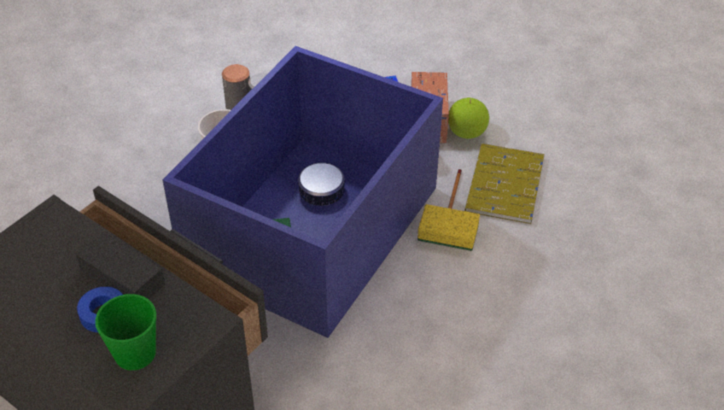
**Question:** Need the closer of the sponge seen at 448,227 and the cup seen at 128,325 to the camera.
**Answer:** The cup.

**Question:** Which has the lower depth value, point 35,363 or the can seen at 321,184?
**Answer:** Point 35,363.

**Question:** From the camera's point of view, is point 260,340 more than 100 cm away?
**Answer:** Yes.

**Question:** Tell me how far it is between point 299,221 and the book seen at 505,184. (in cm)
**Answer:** 39 cm.

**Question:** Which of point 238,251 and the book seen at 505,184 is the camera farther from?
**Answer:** The book seen at 505,184.

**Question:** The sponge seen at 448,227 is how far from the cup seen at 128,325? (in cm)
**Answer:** 67 cm.

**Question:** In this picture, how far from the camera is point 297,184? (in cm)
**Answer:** 192 cm.

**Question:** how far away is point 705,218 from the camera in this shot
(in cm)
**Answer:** 187 cm.

